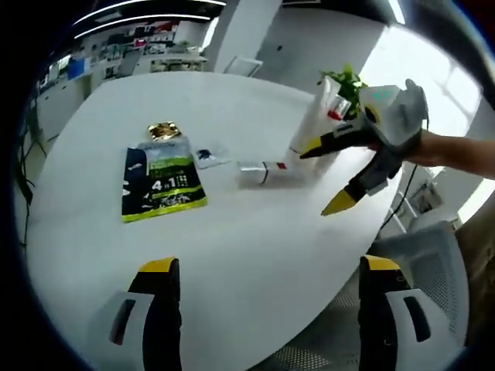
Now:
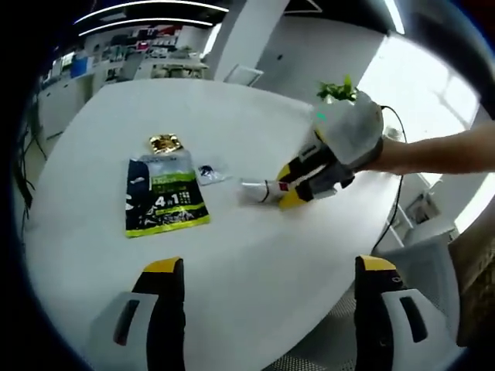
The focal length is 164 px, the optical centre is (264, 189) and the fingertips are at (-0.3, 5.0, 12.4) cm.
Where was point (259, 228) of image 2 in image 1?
[258, 211]
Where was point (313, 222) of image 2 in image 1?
[314, 207]
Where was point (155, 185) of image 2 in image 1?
[153, 170]
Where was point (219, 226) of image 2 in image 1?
[217, 208]
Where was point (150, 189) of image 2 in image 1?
[147, 174]
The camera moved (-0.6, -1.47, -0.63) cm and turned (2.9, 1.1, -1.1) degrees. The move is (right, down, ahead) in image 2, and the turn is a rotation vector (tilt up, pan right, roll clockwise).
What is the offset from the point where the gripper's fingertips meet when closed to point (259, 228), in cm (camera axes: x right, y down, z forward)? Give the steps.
Same point in image 1: (258, 211)
Lens distortion: small
With the camera's turn undone = (258, 211) rotated by (-2.9, -1.1, 1.1) degrees = (254, 219)
Disparity in y = 219 - 228 = -9 px, too small to triangulate
Depth by eye: about 22.8 cm
Right of the camera = (x - centre x) * depth / focal length = (259 - 264) * 22.8 / 164 = -0.7 cm
Down from the camera = (y - centre y) * depth / focal length = (228 - 189) * 22.8 / 164 = 5.4 cm
From the fingertips = (right, down, depth) - fingertips = (-0.7, 5.4, 22.8) - (-0.3, 5.0, 12.4) = (-0.4, 0.4, 10.4) cm
Between the fingers? no
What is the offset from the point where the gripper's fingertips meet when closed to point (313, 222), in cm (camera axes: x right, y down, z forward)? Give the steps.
Same point in image 1: (314, 207)
Lens distortion: small
With the camera's turn undone = (314, 207) rotated by (-2.9, -1.1, 1.1) degrees = (310, 216)
Disparity in y = 216 - 222 = -6 px, too small to triangulate
Depth by eye: about 27.7 cm
Right of the camera: about 8.7 cm
Down from the camera: about 5.8 cm
From the fingertips = (right, down, depth) - fingertips = (8.7, 5.8, 27.7) - (-0.3, 5.0, 12.4) = (9.0, 0.8, 15.3) cm
Between the fingers? no
